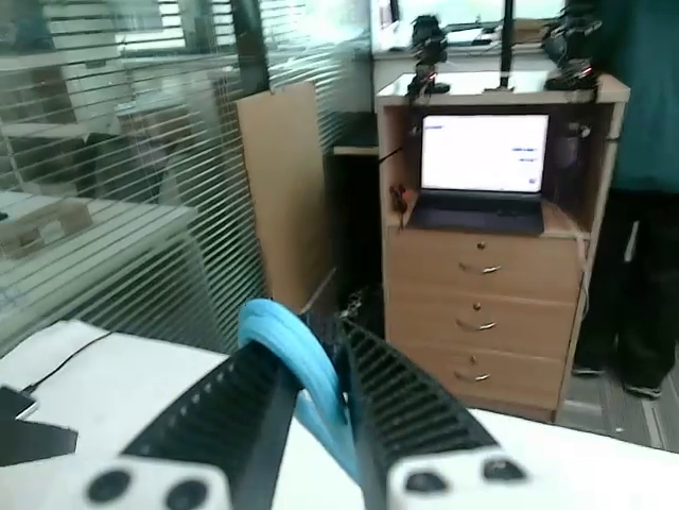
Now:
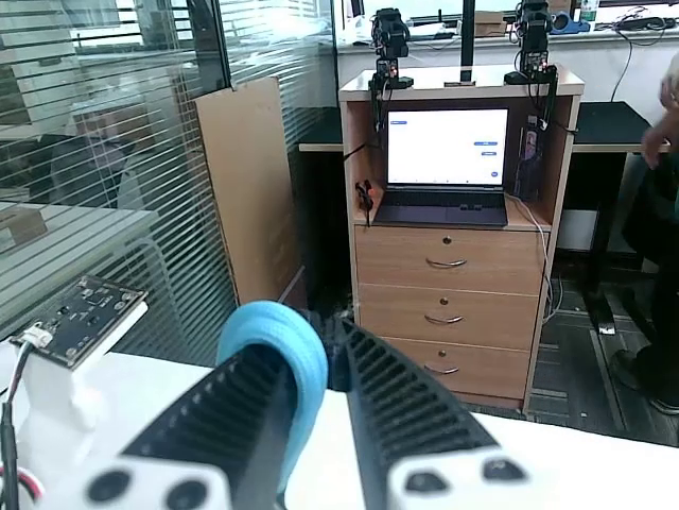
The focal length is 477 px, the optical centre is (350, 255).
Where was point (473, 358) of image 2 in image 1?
[505, 367]
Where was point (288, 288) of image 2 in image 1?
[319, 288]
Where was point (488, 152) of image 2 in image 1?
[526, 158]
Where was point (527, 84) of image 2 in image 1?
[568, 90]
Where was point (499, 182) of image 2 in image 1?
[536, 189]
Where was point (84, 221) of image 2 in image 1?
[127, 216]
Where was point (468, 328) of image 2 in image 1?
[500, 336]
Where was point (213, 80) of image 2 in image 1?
[253, 83]
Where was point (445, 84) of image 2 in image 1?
[483, 90]
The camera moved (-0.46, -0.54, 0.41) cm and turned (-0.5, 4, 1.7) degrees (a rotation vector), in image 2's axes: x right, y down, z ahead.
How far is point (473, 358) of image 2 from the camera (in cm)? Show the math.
In image 1: (505, 367)
Lens distortion: small
Without the rotation = (505, 367) rotated by (0.5, -4, -1.7) degrees = (472, 356)
Disparity in y = 356 - 358 = -2 px, too small to triangulate
Estimated depth: about 157.9 cm
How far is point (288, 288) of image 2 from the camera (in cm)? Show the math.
In image 1: (319, 288)
Lens distortion: small
Without the rotation = (319, 288) rotated by (0.5, -4, -1.7) degrees = (286, 285)
Disparity in y = 285 - 288 = -3 px, too small to triangulate
Estimated depth: about 175.0 cm
